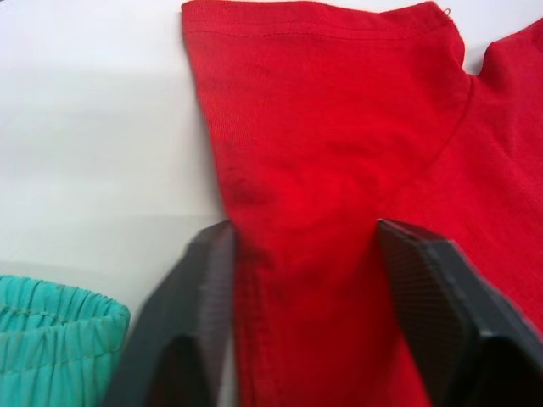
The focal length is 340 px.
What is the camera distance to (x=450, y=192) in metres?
0.110

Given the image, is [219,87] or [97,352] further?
[219,87]

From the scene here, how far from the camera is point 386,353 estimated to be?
0.082m

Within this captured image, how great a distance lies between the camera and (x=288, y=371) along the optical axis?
0.077 meters

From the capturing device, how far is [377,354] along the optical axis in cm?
8.2

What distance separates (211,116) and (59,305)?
0.068 m

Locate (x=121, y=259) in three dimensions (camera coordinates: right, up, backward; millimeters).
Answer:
(-41, -16, -92)

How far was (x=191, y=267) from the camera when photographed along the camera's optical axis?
0.066m

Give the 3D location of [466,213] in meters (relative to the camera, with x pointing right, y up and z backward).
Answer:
(0.064, -0.003, -0.108)

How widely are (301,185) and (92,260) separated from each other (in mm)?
62

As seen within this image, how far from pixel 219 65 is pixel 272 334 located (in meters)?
0.088

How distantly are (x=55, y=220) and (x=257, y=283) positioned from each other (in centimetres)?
6.0

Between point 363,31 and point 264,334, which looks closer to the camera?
point 264,334

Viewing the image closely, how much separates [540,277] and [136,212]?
0.408 ft

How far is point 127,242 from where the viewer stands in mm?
94

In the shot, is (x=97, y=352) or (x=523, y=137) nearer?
(x=97, y=352)

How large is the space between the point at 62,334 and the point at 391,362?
2.99 inches

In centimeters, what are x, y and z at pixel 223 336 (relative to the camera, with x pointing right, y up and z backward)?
(-1.0, -2.7, -6.7)

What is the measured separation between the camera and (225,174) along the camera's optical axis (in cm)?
9.5

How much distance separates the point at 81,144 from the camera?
10.2 cm

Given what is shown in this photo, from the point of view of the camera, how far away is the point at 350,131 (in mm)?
114
